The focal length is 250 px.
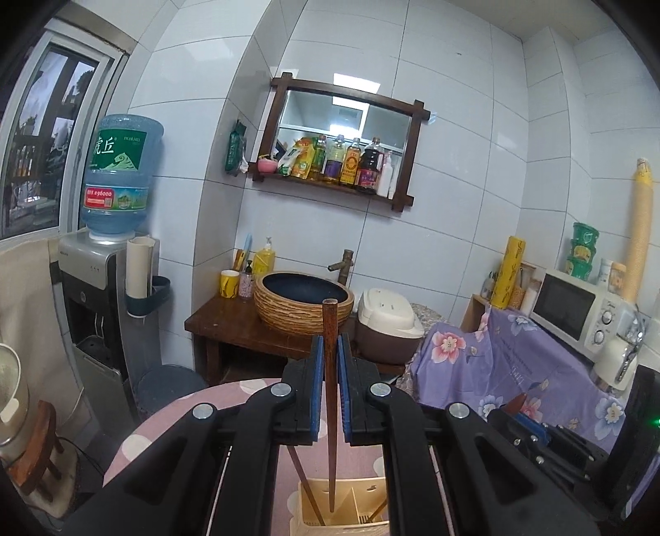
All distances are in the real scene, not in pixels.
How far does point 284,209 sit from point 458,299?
1019mm

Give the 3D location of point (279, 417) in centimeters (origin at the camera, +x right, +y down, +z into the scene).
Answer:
(-1.6, 4.3, 6.9)

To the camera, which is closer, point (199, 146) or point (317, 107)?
point (199, 146)

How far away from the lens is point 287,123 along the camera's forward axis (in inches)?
40.84

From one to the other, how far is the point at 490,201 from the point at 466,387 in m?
0.949

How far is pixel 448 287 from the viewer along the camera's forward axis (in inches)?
48.74

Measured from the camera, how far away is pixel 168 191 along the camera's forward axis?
0.713m

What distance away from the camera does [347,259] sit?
110.1cm

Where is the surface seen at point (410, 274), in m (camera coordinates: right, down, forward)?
(0.394, -0.010, 1.218)

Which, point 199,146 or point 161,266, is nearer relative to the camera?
point 199,146

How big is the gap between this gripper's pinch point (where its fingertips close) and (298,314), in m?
0.677

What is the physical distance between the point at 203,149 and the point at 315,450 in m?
0.901

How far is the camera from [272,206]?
3.693 feet

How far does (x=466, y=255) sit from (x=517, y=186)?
1.795ft

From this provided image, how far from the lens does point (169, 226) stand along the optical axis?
74.5 cm

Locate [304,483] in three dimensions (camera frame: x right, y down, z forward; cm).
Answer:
(-3.0, 23.4, 21.4)

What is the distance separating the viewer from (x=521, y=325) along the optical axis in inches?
32.39

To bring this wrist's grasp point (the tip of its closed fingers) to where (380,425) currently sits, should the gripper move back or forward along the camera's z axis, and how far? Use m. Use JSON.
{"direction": "back", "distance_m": 0.067}

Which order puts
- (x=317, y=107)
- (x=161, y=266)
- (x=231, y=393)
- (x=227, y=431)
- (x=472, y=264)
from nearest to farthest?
(x=227, y=431) < (x=231, y=393) < (x=161, y=266) < (x=317, y=107) < (x=472, y=264)

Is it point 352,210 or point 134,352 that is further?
point 352,210

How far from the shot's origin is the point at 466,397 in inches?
29.51

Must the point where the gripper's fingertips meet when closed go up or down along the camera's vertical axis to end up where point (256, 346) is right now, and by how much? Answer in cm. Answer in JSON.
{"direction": "down", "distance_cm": 19.5}

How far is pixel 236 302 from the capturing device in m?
1.010

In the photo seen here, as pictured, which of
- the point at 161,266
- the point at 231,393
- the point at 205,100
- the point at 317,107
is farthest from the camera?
the point at 317,107

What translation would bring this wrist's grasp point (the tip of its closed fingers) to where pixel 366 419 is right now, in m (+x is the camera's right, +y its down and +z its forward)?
(0.011, 0.007, -0.065)

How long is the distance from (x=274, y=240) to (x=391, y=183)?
0.604 meters

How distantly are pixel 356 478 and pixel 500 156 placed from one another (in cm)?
152.5
